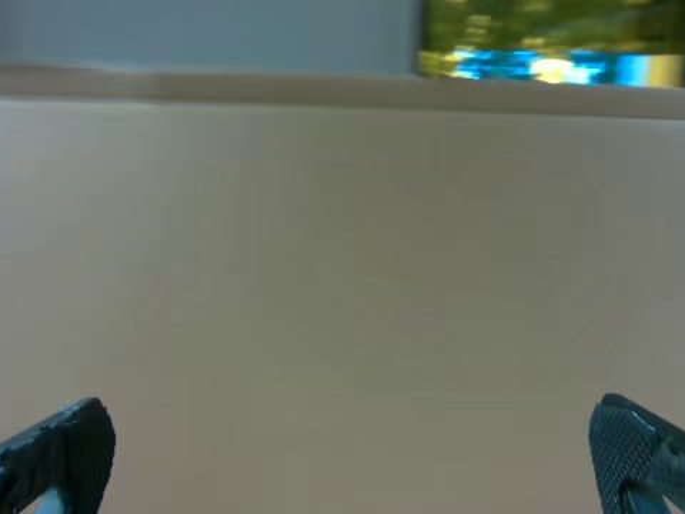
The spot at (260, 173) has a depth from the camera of 50 cm.
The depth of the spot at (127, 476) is 57 cm.
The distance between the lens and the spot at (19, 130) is 49 cm.
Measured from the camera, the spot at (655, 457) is 8 cm away.
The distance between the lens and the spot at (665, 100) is 49 cm.
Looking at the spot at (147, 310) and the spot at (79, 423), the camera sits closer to the spot at (79, 423).
